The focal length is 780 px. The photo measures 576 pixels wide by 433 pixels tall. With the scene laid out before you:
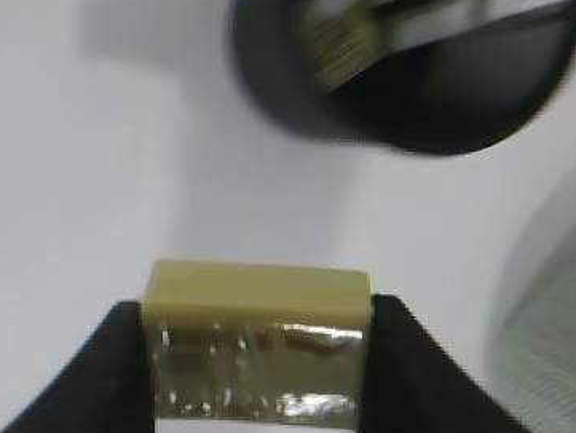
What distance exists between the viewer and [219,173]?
0.28 m

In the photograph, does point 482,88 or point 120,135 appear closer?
point 482,88

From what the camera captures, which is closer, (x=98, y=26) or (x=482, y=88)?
(x=482, y=88)

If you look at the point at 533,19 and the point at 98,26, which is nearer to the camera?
the point at 533,19

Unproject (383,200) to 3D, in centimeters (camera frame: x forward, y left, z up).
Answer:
(29.7, -3.6, 0.6)

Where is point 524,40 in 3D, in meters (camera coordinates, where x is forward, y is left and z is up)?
(0.201, -0.060, 0.045)

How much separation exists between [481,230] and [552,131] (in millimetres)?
48

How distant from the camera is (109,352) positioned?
10.0 cm

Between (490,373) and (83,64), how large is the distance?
191mm

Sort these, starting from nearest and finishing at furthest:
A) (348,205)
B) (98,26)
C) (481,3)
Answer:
(481,3) < (98,26) < (348,205)

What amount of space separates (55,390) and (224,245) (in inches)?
7.65

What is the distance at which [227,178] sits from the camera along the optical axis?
0.928ft

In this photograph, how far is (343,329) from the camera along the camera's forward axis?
105mm

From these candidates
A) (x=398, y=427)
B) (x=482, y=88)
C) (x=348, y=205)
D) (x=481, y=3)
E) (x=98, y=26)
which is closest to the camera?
(x=398, y=427)

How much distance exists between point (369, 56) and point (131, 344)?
0.13 meters

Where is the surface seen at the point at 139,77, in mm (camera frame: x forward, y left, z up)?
(271, 52, 49)

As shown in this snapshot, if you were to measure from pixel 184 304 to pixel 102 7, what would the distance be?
186 millimetres

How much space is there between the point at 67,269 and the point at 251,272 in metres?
0.18

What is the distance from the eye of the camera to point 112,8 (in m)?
0.27

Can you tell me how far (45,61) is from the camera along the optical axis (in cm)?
26.4

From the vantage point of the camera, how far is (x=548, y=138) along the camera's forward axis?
309 millimetres

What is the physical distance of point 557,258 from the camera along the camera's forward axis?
12.42 inches

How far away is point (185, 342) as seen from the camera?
0.11 metres
